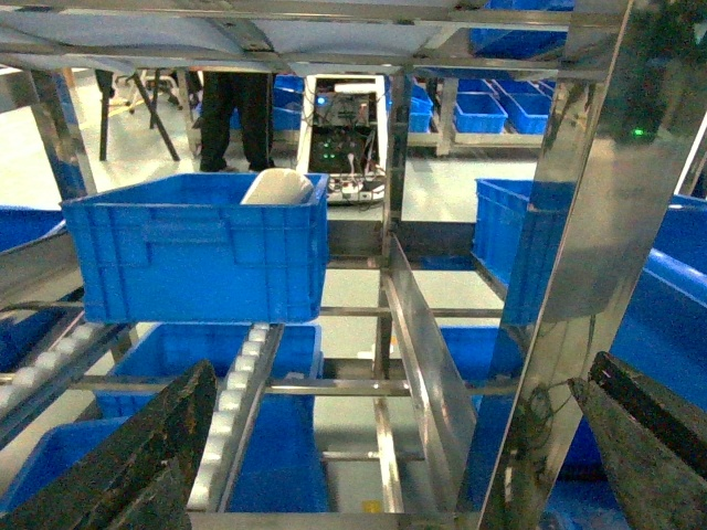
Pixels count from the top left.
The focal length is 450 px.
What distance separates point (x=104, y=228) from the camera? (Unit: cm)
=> 55 cm
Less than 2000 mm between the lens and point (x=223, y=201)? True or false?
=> true
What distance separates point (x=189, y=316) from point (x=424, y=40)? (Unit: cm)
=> 45 cm
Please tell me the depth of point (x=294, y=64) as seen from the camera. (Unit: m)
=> 0.65 m
